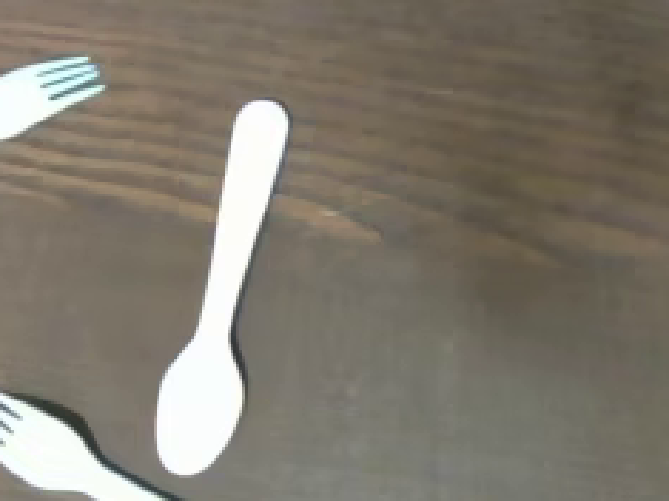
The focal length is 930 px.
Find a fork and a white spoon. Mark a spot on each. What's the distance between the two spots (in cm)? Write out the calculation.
Fork: at (44, 86), depth: about 40.0 cm
White spoon: at (203, 385), depth: about 38.0 cm
Difference in the image plane: about 15.0 cm
Depth difference = 40.0 - 38.0 = 2.0 cm
Straight-line distance = sqrt(difference in the image plane^2 + depth difference^2) = sqrt(15.0^2 + 2.0^2) = 15.1 cm
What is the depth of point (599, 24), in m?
0.405
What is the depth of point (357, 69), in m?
0.402
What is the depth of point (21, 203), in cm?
39.4
